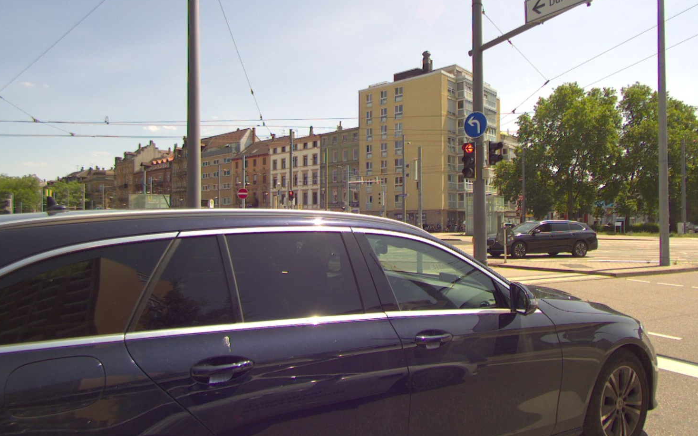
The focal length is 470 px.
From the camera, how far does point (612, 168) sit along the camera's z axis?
2568 inches

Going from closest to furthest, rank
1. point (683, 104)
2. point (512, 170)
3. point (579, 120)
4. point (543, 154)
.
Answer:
point (579, 120)
point (543, 154)
point (512, 170)
point (683, 104)

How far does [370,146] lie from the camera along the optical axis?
76.8 metres

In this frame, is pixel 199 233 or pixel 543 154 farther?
pixel 543 154

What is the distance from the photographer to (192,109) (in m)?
8.97

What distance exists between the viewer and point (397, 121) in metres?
74.0

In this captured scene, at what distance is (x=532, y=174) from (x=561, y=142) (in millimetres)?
5453

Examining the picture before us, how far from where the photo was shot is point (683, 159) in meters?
62.0

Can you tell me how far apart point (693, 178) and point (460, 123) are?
226 ft

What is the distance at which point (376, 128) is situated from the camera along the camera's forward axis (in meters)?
75.9

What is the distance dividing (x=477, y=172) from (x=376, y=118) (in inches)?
711

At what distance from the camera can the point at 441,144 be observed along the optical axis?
6915 cm

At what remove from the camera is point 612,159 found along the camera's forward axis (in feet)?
203

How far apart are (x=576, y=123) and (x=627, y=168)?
15.8 m

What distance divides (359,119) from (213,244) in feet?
256

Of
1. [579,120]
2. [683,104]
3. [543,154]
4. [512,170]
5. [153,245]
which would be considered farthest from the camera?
[683,104]

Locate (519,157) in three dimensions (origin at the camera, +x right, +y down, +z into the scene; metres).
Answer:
(22.67, -7.66, 63.11)

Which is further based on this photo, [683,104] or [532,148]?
[683,104]

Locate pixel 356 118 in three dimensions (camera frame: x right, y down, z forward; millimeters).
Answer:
(1167, -16115, 78685)

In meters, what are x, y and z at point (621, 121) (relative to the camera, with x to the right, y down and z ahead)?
(38.88, -13.22, 68.30)

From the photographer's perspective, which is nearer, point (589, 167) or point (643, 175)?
point (589, 167)

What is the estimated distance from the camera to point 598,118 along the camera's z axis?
60.4 metres

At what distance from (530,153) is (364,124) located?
26.0 m
